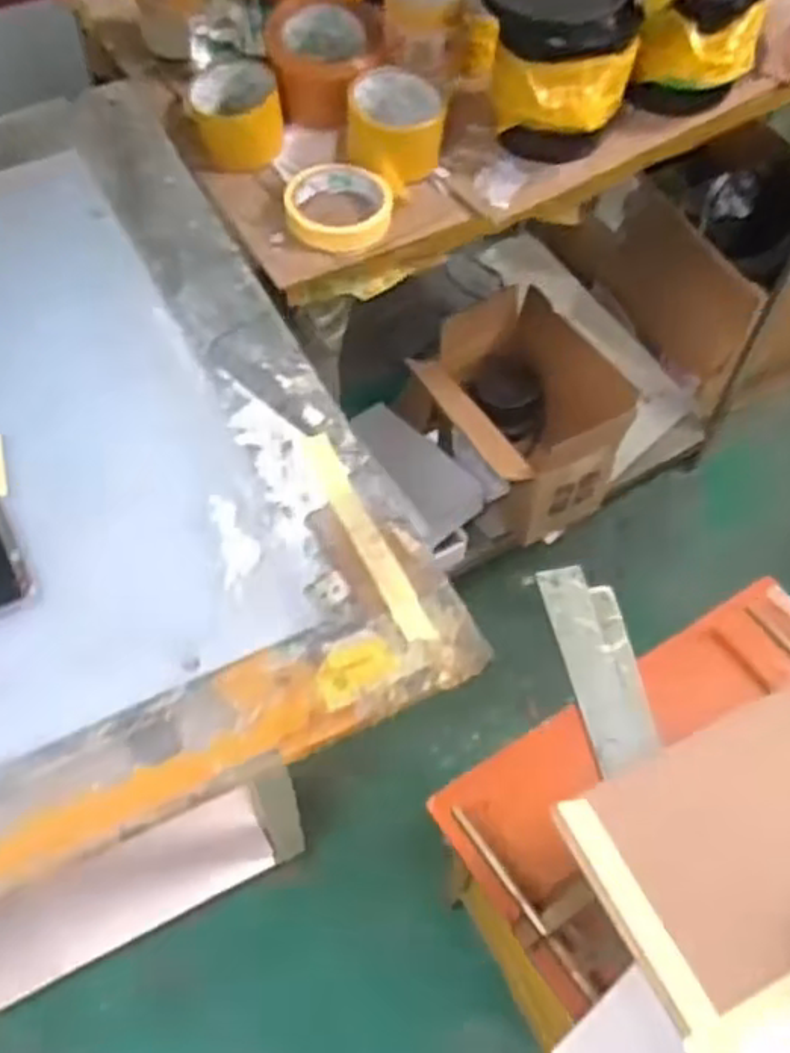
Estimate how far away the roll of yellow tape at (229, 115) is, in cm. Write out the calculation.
Endpoints: (235, 57), (235, 173)
Actual size ≈ 11.1 cm
Size in pixels = 173 - 57 = 116 px
Focal length ≈ 900 px
Depth = focal length * actual size / size in pixels = 900 * 11.1 / 116 = 86.1 cm
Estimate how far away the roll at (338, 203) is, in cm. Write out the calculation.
Endpoints: (283, 208), (393, 208)
Actual size ≈ 9.9 cm
Size in pixels = 393 - 283 = 110 px
Depth = focal length * actual size / size in pixels = 900 * 9.9 / 110 = 81.0 cm
